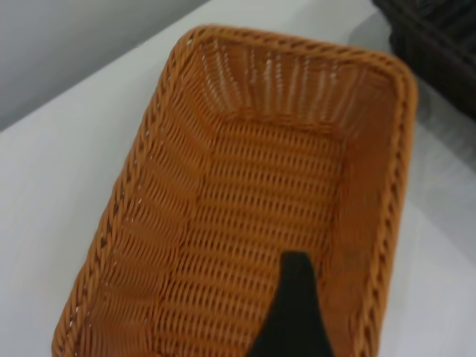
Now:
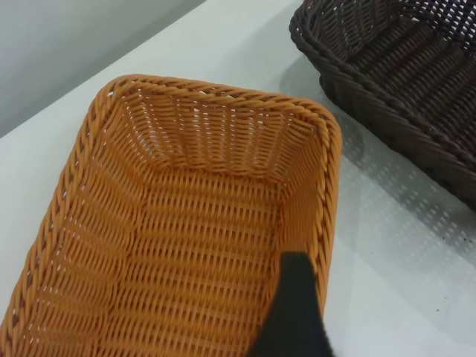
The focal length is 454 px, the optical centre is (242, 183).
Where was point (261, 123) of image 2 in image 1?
[333, 76]
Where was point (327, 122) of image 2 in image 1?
[403, 75]
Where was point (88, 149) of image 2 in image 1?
[169, 92]
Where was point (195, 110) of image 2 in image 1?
[268, 61]
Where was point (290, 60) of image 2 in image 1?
[360, 19]
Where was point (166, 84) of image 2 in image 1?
[243, 34]
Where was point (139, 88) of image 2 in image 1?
[216, 38]
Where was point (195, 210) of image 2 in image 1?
[261, 160]
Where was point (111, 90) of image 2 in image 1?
[191, 38]
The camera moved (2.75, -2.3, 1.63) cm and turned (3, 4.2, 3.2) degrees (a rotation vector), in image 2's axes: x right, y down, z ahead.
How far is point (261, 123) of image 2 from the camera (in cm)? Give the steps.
Same point in image 1: (333, 76)
Lens distortion: small
Without the rotation = (333, 76) rotated by (-3, -4.2, -3.2) degrees = (293, 98)
Shift in x = 293 − 261 = 32 px
Pixels from centre = 293 − 242 = 51 px
Depth = (focal length × move right − pixels from centre × move ahead) / shift = (454 × 2.75 − 51 × 1.63) / 32 = (1248.5 − 83.13) / 32 = 1165.37 / 32 = 36.4 cm
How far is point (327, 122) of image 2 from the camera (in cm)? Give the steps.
Same point in image 1: (403, 75)
Lens distortion: small
Without the rotation = (403, 75) rotated by (-3, -4.2, -3.2) degrees = (359, 94)
Shift in x = 359 − 327 = 32 px
Pixels from centre = 359 − 242 = 117 px
Depth = (focal length × move right − pixels from centre × move ahead) / shift = (454 × 2.75 − 117 × 1.63) / 32 = (1248.5 − 190.71) / 32 = 1057.79 / 32 = 33.1 cm
